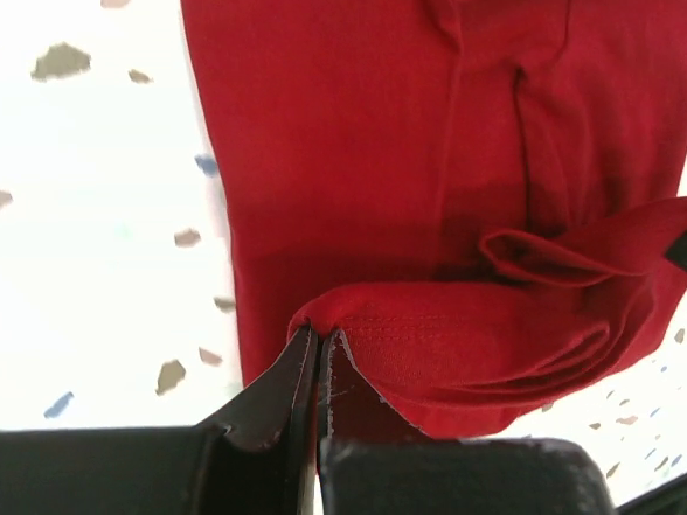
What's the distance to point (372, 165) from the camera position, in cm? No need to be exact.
19
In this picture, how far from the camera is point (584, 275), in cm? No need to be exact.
20
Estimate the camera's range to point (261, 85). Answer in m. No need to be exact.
0.17
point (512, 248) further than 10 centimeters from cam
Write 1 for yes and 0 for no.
1
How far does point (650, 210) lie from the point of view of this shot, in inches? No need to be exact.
8
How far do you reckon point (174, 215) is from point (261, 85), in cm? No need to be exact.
6
